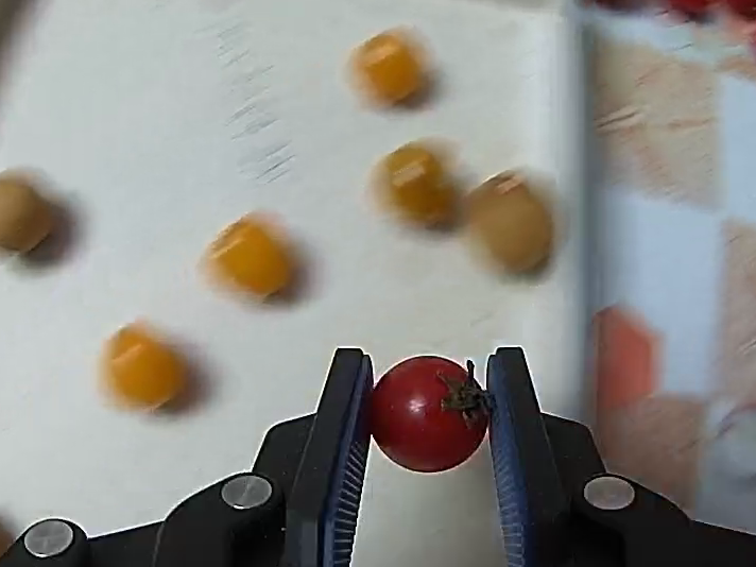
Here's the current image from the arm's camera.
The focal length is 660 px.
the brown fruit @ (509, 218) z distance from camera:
0.176 metres.
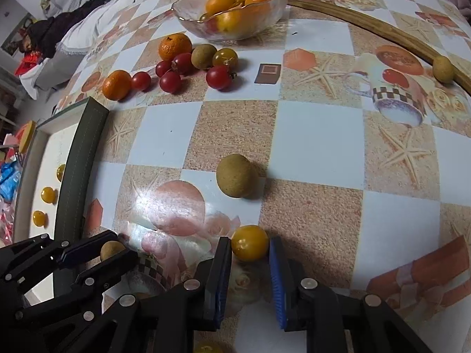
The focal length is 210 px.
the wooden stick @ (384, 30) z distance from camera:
0.141 metres.
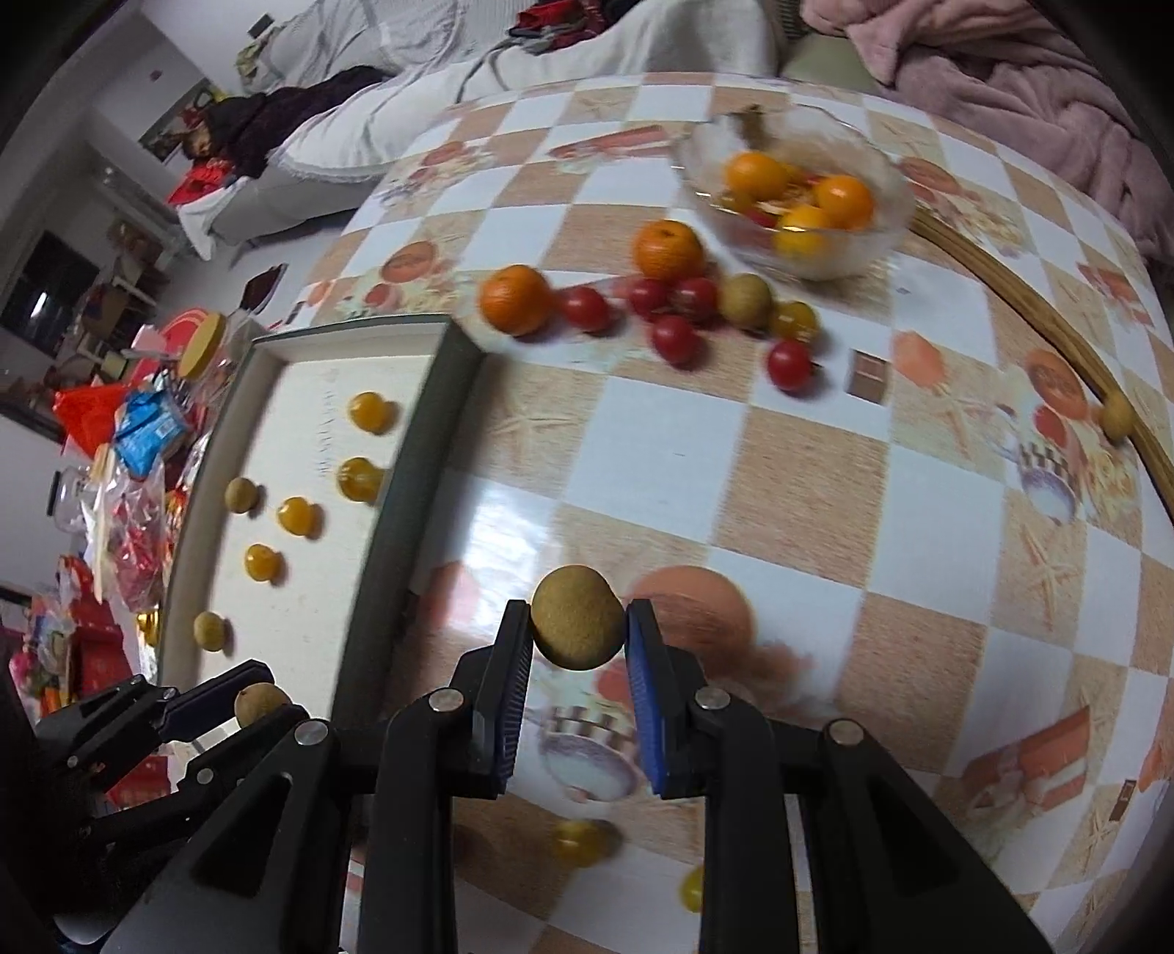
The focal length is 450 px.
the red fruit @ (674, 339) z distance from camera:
0.183 metres.
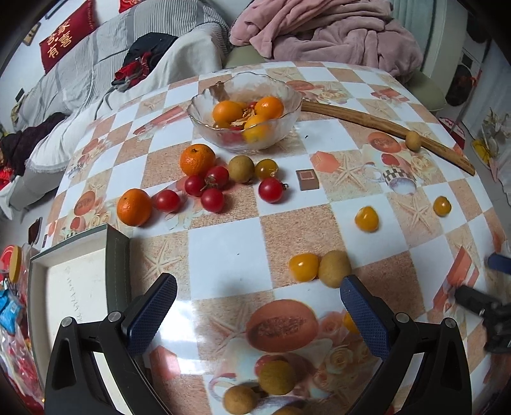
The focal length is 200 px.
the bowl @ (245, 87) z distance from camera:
0.227 metres.
